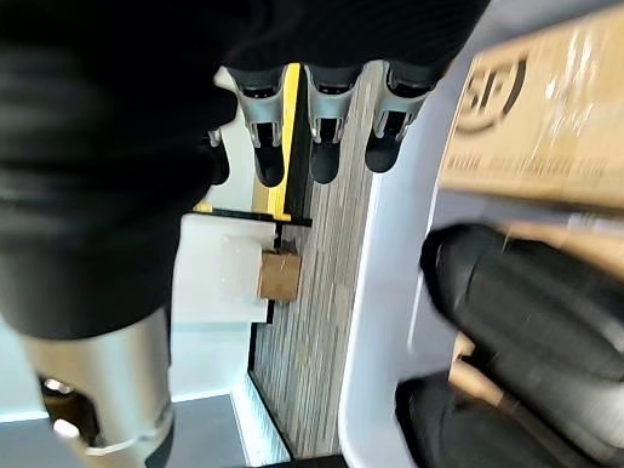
**Question:** quick check: the spot at pixel (583, 400) or the spot at pixel (92, 406) closer to cam? Tell me briefly.
**Answer:** The spot at pixel (92, 406) is closer.

**Question:** Can you tell me whether the spot at pixel (96, 447) or the spot at pixel (548, 44) is closer to the camera? Tell me briefly.
**Answer:** The spot at pixel (96, 447) is closer.

**Question:** ok so the spot at pixel (571, 170) and the spot at pixel (393, 120), which one is further away from the camera in this shot
Tell me briefly.
**Answer:** The spot at pixel (571, 170), by depth.

**Question:** Find the depth of the spot at pixel (99, 449). Tell me briefly.
**Answer:** I'd estimate 7.3 cm.

